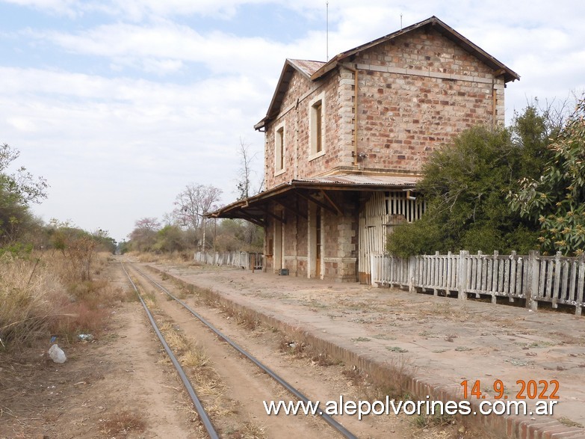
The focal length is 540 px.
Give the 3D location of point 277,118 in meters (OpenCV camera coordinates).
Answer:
(-0.69, -4.68, 24.88)

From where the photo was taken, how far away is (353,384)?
5844 millimetres

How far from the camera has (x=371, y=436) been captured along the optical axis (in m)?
4.41

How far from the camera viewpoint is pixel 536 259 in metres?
10.0

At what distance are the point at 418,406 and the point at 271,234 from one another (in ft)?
70.5

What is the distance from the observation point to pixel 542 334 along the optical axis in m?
7.55

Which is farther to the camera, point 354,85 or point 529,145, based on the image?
point 354,85

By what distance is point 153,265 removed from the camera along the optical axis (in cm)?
4991

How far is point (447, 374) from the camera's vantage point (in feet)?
17.2

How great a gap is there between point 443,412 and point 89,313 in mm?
8723

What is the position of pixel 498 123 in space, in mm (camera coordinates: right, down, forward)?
(7177, -3329, 18641)

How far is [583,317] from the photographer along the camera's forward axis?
905cm

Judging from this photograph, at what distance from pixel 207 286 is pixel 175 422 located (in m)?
13.2

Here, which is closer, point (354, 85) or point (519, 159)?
point (519, 159)

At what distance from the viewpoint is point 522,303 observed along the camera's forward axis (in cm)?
1101

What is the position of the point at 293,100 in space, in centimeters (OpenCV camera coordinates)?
(3, -502, 2261)

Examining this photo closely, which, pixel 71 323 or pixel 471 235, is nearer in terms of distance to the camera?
pixel 71 323

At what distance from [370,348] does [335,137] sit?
12.5 m

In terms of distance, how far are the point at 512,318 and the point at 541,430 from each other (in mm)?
5843

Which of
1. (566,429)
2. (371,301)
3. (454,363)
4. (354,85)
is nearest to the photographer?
(566,429)

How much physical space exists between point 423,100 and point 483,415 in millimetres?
16002

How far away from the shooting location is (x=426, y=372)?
5293 millimetres

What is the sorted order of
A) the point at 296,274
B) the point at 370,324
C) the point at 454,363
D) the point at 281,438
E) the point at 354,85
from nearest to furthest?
1. the point at 281,438
2. the point at 454,363
3. the point at 370,324
4. the point at 354,85
5. the point at 296,274
